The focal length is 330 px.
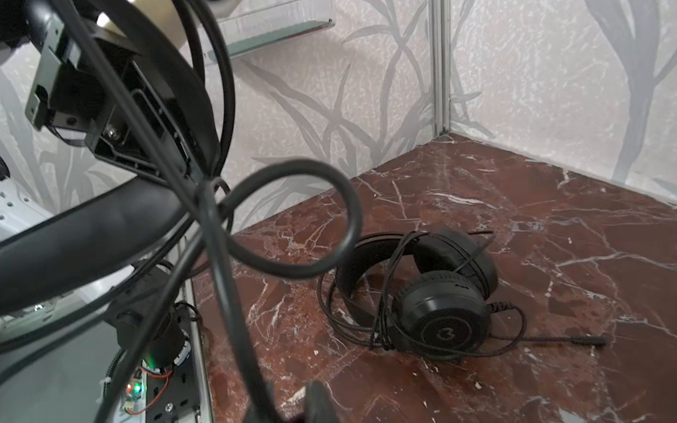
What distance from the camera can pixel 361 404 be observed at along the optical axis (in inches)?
15.34

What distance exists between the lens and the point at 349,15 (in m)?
0.726

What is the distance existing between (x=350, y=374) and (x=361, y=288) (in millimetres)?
136

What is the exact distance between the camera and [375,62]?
31.52 inches

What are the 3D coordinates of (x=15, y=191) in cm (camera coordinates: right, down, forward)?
(-38.5, -2.3, 33.2)

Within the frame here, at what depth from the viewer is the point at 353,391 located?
0.402 m

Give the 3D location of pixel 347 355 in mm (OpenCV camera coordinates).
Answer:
(9, 177, 441)

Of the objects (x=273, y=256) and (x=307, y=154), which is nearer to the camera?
(x=273, y=256)

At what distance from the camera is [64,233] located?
0.151 meters

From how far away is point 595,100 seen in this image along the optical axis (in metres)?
0.636

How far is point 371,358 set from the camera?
17.01 inches

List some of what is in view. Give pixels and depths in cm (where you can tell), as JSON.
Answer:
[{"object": "padded headband", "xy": [356, 270], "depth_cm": 53.0}, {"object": "thin cable", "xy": [223, 269]}]

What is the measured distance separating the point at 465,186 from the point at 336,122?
1.053 ft

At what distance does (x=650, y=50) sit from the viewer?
55.3cm

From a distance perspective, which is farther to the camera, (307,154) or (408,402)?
(307,154)

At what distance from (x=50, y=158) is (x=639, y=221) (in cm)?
98.5

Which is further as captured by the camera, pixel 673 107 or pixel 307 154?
pixel 307 154

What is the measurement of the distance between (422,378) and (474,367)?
59 millimetres
